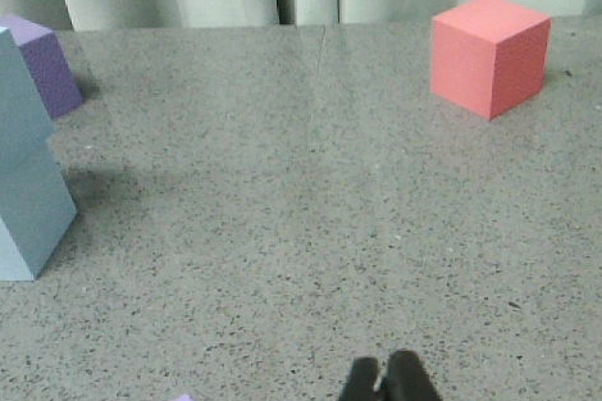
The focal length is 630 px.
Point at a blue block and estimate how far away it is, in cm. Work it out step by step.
Location: (27, 209)
Edges: (26, 158), (26, 279)
Size in pixels = 279 − 158 = 121 px
Real size ≈ 6.7 cm
Depth = focal length × real size ÷ size in pixels = 630 × 6.7 ÷ 121 = 34.9 cm
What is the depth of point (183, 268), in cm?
35.7
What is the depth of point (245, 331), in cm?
32.1
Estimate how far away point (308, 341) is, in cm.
31.5
